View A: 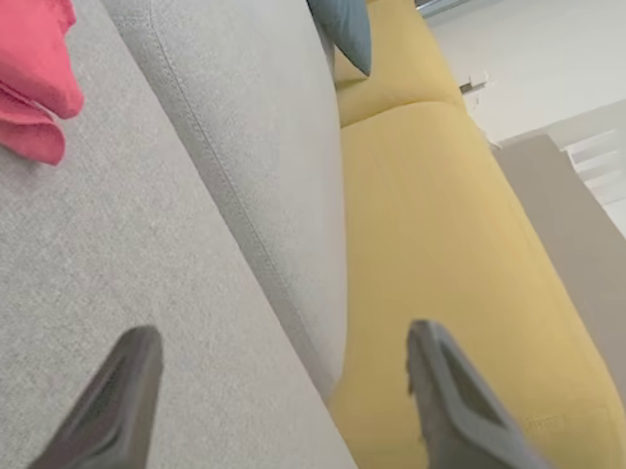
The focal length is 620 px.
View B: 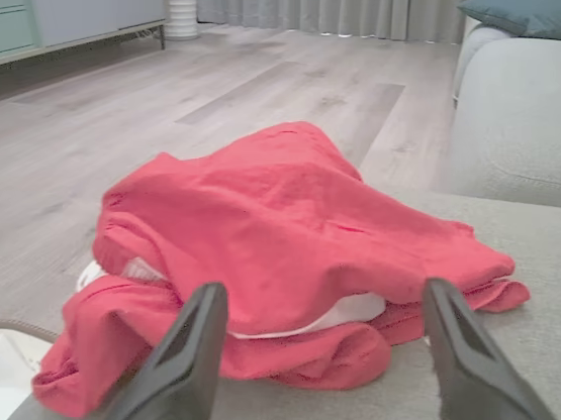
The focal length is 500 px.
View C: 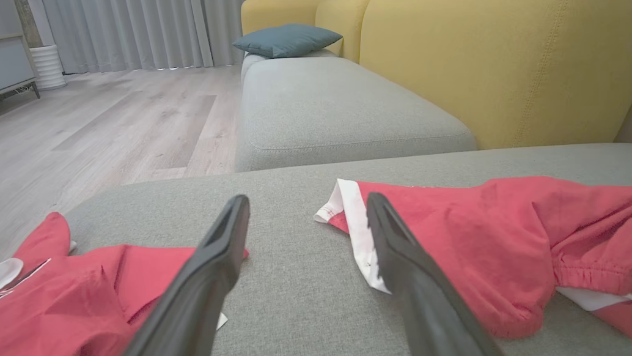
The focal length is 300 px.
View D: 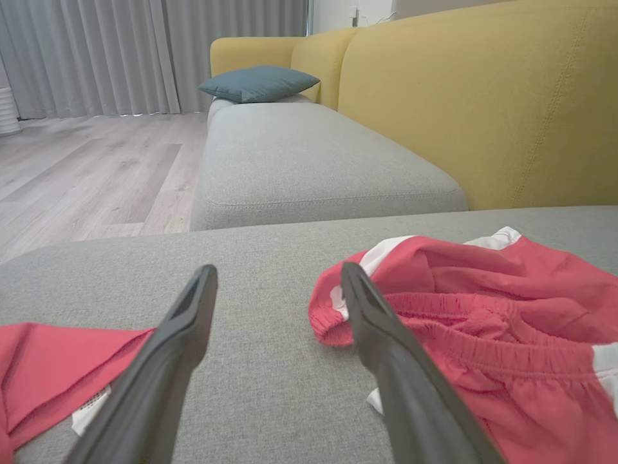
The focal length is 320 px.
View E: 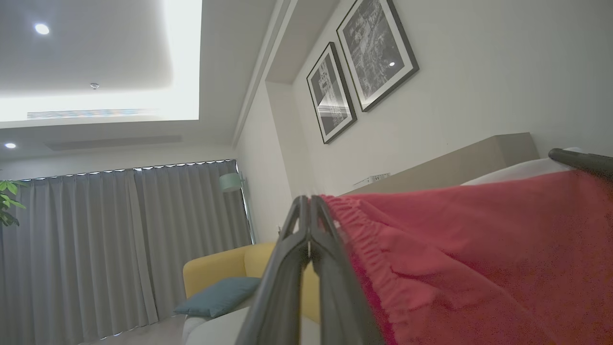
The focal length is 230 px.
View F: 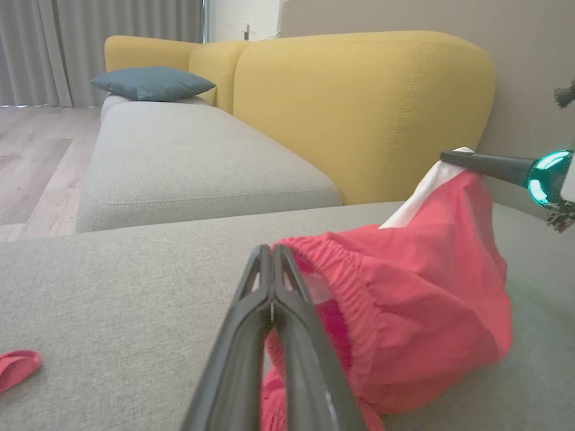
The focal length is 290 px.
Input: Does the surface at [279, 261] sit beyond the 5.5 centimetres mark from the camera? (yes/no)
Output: Yes.
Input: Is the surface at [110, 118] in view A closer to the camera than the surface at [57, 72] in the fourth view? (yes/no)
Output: Yes.
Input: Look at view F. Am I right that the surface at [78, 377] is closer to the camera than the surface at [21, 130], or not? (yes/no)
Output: Yes.
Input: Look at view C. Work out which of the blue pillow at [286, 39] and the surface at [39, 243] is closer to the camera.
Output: surface at [39, 243]
